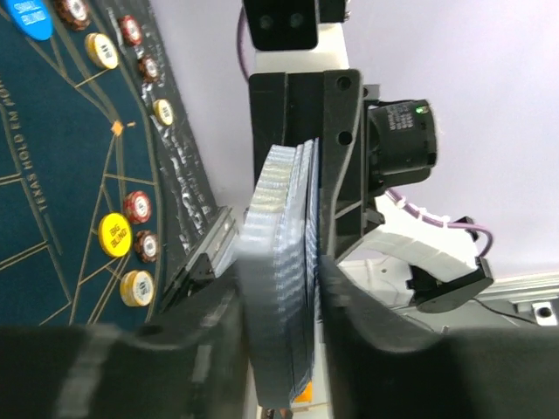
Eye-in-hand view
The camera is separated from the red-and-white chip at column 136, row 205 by 47.9 cm.
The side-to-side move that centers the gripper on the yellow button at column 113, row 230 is 20.1 cm left.
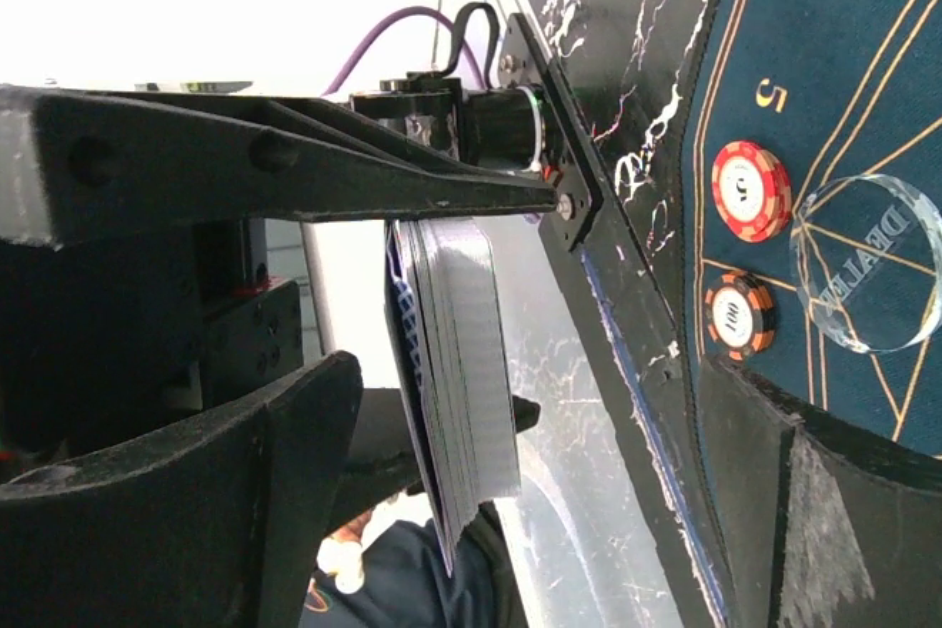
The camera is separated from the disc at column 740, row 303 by 28.0 cm.
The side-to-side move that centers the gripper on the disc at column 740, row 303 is 9.1 cm right.
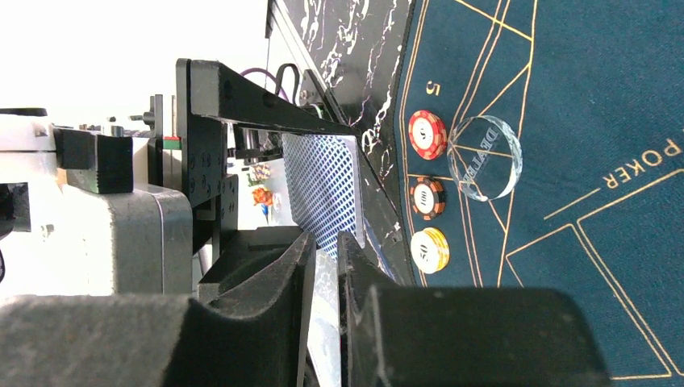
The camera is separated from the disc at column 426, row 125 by 30.3 cm.
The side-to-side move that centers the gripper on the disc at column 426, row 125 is 8.2 cm right.
